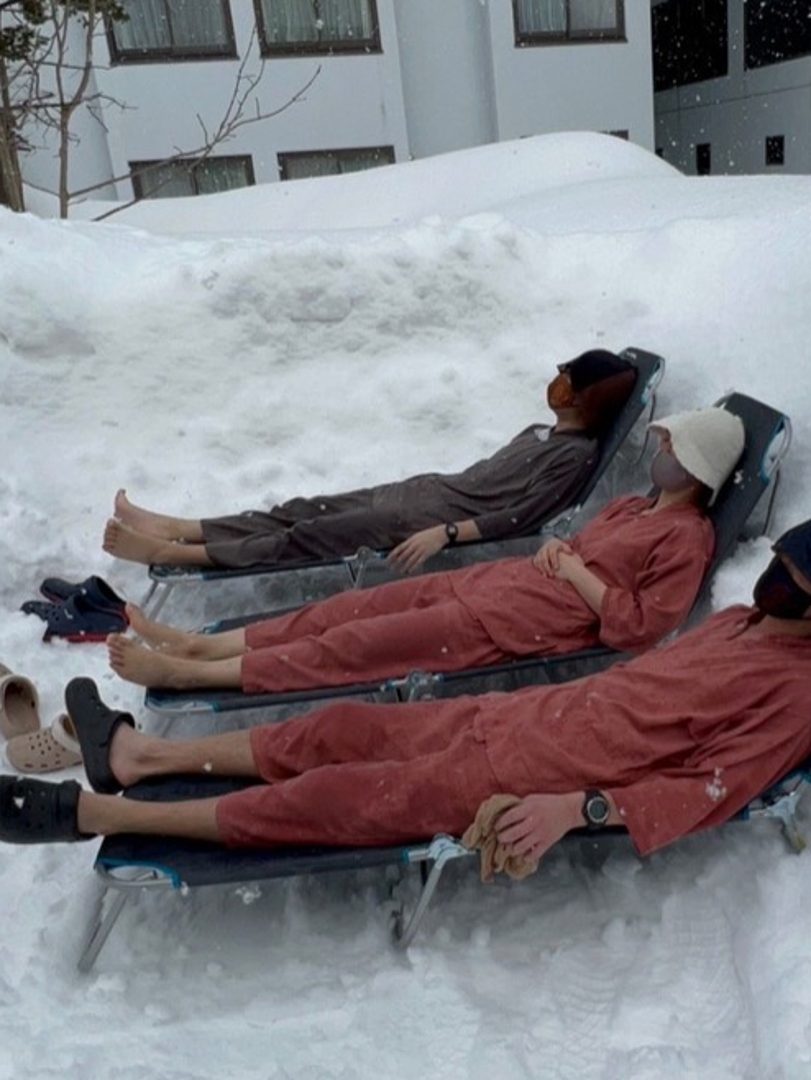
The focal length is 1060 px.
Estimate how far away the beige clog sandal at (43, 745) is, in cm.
309.2
